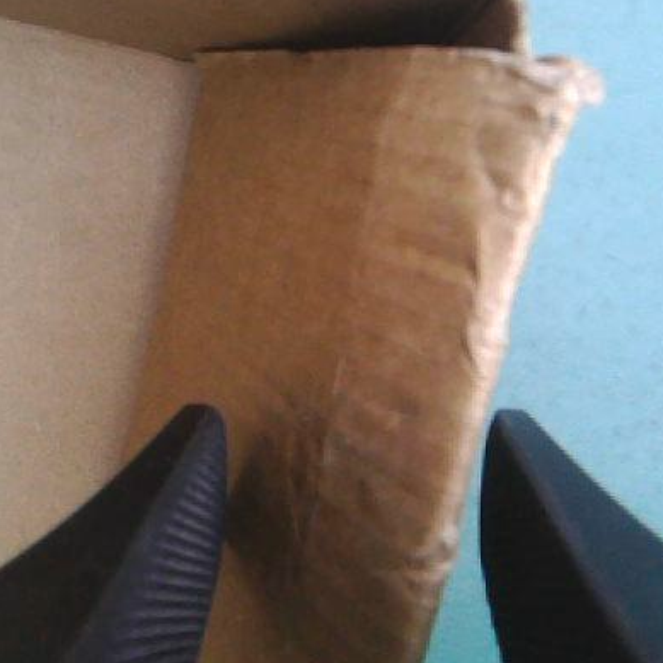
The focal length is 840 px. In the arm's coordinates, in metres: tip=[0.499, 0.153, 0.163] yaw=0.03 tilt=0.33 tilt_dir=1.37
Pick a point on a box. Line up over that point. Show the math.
Box: pixel (149, 154)
Spot straight below the gripper: (355, 468)
Gap right in the image: about -0.040 m
Gap up in the image: about 0.049 m
Image right, in the arm's axes = (cos(yaw), sin(yaw)) = (cos(0.03), sin(0.03)) = (1.000, 0.030)
Image up, in the arm's axes = (-sin(yaw), cos(yaw)) = (-0.030, 1.000)
Move = gap right * image right + gap up * image up = -0.040 * (1.000, 0.030) + 0.049 * (-0.030, 1.000) = (-0.041, 0.048) m
Goal = tip + move = (0.499, 0.153) + (-0.041, 0.048) = (0.458, 0.201) m
Length of the move = sqrt((-0.041)^2 + 0.048^2) = 0.063 m
Lined up already (within 0.02 m)? 0.063 >= 0.02, so no
